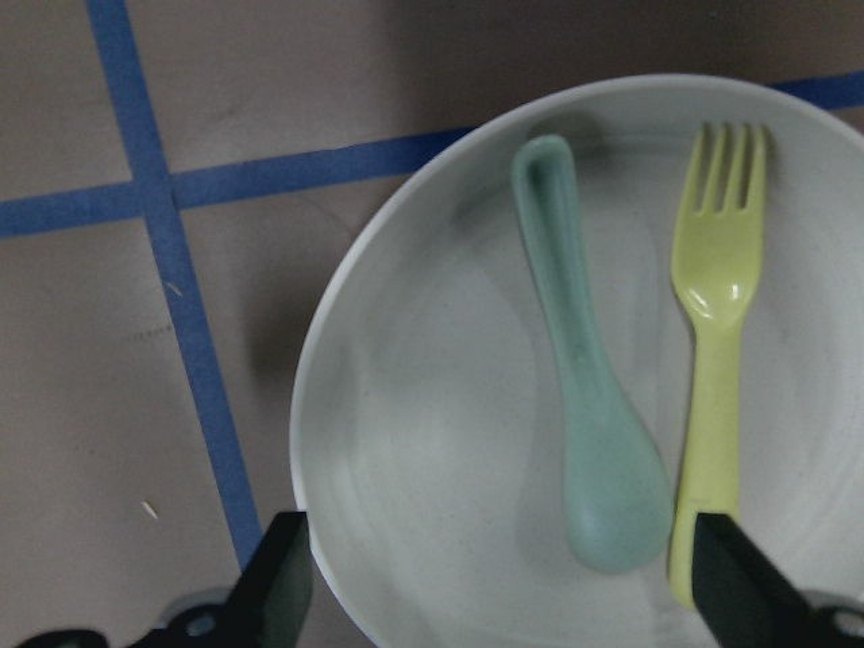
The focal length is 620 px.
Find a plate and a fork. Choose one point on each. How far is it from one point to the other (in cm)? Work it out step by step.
Plate: pixel (427, 404), depth: about 19.5 cm
Fork: pixel (718, 228), depth: about 17.9 cm
Gap across the image: about 9.9 cm
Depth gap = 19.5 - 17.9 = 1.6 cm
Total distance = sqrt(gap across the image^2 + depth gap^2) = sqrt(9.9^2 + 1.6^2) = 10.0 cm
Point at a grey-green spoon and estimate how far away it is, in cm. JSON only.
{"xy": [616, 479], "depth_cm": 19.8}
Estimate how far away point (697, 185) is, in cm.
17.8
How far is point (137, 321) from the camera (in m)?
0.177
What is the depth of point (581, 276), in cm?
18.1
